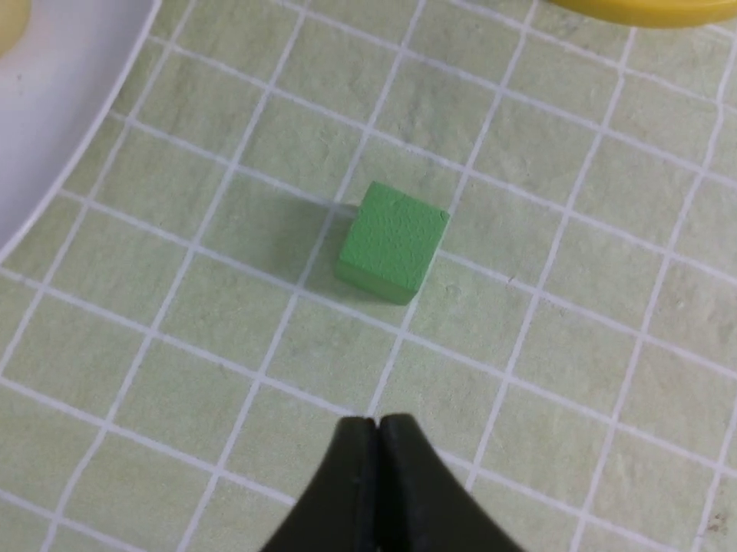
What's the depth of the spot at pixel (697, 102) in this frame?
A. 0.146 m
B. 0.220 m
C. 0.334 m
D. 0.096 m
C
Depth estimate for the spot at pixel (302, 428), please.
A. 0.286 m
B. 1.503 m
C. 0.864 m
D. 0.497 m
A
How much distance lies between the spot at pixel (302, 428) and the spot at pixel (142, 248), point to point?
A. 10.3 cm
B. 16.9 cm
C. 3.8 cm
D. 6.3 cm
A
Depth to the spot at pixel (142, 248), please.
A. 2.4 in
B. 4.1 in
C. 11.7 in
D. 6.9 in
C
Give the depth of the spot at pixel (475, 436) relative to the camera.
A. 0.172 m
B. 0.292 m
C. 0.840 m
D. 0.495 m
B
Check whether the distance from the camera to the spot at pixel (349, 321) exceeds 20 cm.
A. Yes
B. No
A
